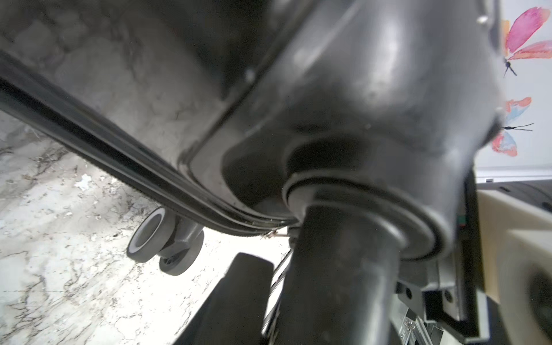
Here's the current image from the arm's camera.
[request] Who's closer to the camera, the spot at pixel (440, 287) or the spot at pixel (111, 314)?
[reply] spot at pixel (440, 287)
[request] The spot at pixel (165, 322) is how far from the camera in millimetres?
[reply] 256
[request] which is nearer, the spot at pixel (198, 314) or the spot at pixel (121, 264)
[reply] spot at pixel (198, 314)
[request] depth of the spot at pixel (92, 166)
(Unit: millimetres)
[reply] 212
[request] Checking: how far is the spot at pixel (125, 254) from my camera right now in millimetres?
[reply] 230
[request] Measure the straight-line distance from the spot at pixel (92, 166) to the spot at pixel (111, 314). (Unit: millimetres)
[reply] 162
